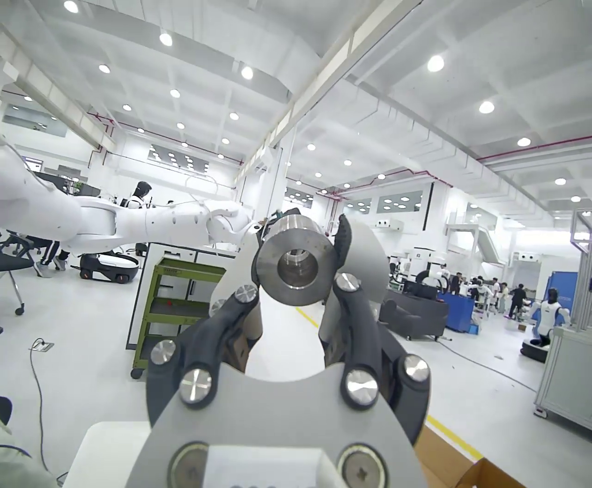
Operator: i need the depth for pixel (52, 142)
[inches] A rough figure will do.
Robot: 241
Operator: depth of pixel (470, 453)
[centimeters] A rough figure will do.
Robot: 121
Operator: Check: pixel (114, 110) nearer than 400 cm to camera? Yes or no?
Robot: no
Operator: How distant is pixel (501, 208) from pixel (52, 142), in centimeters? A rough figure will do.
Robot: 1356
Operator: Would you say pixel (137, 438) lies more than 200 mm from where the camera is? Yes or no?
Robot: yes
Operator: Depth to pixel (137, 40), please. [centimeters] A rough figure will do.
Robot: 353
